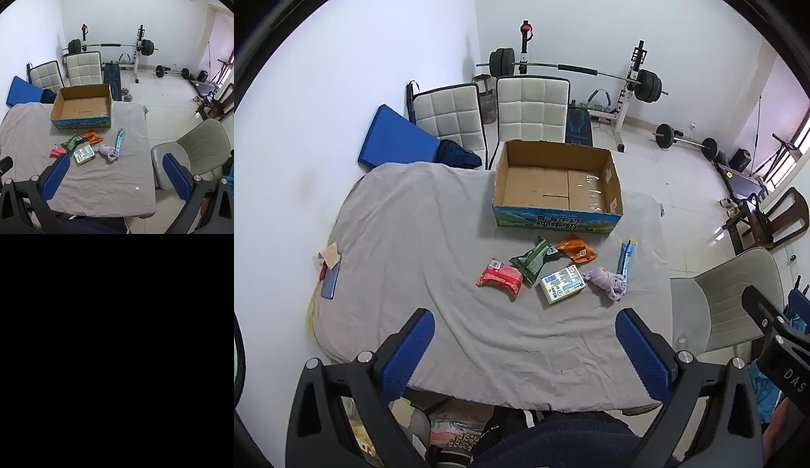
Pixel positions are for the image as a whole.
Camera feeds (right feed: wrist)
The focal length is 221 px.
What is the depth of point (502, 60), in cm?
121.9
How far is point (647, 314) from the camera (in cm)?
41.4
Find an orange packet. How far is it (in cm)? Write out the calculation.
Location: (576, 248)
Opposite edges: (563, 239), (590, 261)
Size in pixels = sqrt((590 - 563)^2 + (261 - 239)^2) = 35 px
Actual size: about 7.9 cm
Depth = focal length * actual size / size in pixels = 221 * 7.9 / 35 = 49.9 cm
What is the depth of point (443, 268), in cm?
46.4
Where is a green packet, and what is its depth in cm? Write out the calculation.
Location: (535, 258)
Opposite edges: (521, 273), (551, 245)
Size in pixels = sqrt((551 - 521)^2 + (273 - 245)^2) = 41 px
Actual size: about 9.1 cm
Depth = focal length * actual size / size in pixels = 221 * 9.1 / 41 = 49.1 cm
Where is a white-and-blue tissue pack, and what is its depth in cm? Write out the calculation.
Location: (563, 283)
Opposite edges: (544, 292), (582, 275)
Size in pixels = sqrt((582 - 544)^2 + (292 - 275)^2) = 42 px
Actual size: about 8.7 cm
Depth = focal length * actual size / size in pixels = 221 * 8.7 / 42 = 45.8 cm
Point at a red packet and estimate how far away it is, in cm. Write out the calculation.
Location: (500, 278)
Opposite edges: (482, 271), (520, 286)
Size in pixels = sqrt((520 - 482)^2 + (286 - 271)^2) = 41 px
Actual size: about 8.5 cm
Depth = focal length * actual size / size in pixels = 221 * 8.5 / 41 = 45.8 cm
